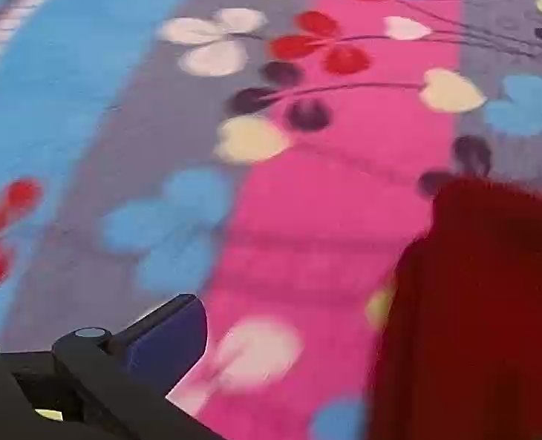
Query: For the spot at pixel [205, 274] and the spot at pixel [413, 71], whose distance to the camera is larger?
Result: The spot at pixel [413, 71].
Query: the depth at the spot at pixel [396, 69]?
Result: 0.346 meters.
Query: quick q: the spot at pixel [349, 234] under 0.53 meters from the cam?
Result: Yes.
Query: Estimate the distance from the camera to the spot at pixel [7, 198].
Result: 0.285 meters.
Query: Checking: how far is the spot at pixel [7, 198] from the spot at pixel [413, 71]?
Result: 0.263 meters.
Query: Tell me the distance between the camera and the spot at pixel [251, 248].
Result: 0.275 meters.
Query: At what distance from the camera does the spot at pixel [56, 144] appear?
Result: 0.306 meters.
Query: Please give distance of the spot at pixel [56, 144] from the spot at pixel [205, 274].
Result: 0.122 meters.
